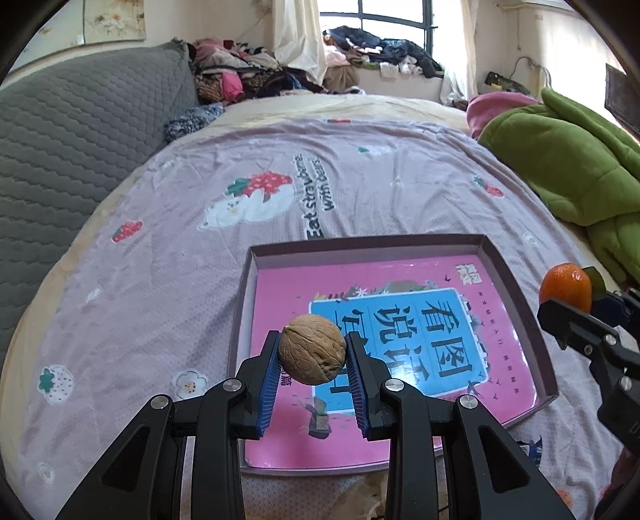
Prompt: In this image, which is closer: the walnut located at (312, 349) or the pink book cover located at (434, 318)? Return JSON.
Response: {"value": "walnut"}

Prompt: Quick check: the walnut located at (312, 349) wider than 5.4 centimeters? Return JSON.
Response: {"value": false}

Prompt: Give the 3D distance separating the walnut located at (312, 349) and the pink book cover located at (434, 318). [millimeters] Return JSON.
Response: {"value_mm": 179}

